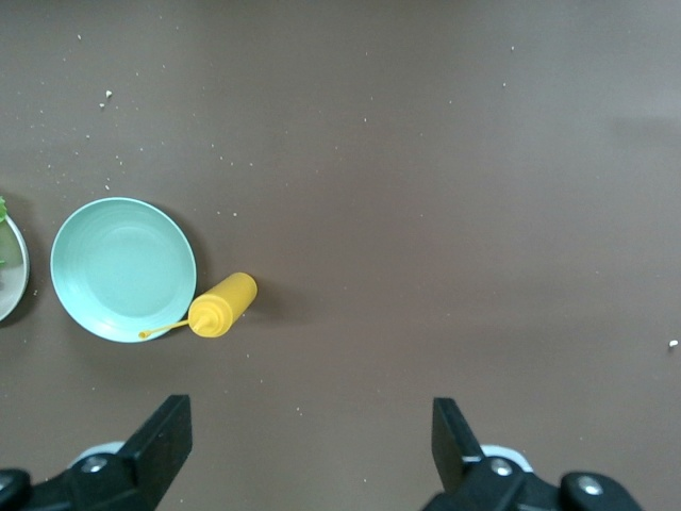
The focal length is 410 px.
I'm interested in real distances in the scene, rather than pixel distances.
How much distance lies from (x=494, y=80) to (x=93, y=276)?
60.6cm

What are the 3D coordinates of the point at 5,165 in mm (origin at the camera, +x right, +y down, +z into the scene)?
(-461, -126, 557)

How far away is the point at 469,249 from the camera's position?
56.6cm

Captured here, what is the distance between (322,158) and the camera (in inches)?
21.66

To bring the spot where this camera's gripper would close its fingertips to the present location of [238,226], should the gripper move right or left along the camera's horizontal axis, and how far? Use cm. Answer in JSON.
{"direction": "left", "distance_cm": 13.2}

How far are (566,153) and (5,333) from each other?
829 mm

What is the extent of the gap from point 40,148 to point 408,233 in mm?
512

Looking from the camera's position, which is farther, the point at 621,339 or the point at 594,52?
the point at 621,339

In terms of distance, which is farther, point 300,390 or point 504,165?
point 300,390

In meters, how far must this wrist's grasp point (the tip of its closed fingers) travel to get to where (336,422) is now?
0.48

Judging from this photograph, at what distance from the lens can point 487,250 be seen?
1.857 feet

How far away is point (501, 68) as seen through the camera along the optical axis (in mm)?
531

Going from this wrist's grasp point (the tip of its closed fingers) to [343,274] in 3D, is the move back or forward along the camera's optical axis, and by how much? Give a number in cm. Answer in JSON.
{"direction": "forward", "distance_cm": 40.9}

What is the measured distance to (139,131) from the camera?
549mm

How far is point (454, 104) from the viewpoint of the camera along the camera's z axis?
53.9 centimetres

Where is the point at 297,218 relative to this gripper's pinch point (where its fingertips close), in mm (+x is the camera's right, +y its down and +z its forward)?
(-52, -112, 398)

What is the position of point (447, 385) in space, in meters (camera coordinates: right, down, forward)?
(0.151, 0.186, 0.595)

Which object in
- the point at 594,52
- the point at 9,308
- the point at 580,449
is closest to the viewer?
the point at 594,52

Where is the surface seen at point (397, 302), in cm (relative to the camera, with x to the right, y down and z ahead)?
(7.6, 6.4, 57.8)

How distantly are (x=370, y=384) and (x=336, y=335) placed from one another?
0.09 metres

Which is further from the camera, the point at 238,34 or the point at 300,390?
the point at 300,390

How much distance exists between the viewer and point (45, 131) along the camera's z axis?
55.0 centimetres

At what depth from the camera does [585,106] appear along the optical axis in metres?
0.54

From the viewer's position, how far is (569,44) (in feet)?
1.73

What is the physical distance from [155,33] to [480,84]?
42.8cm

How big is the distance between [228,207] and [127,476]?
1.579 feet

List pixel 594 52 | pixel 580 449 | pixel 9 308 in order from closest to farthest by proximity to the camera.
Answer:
pixel 594 52
pixel 9 308
pixel 580 449
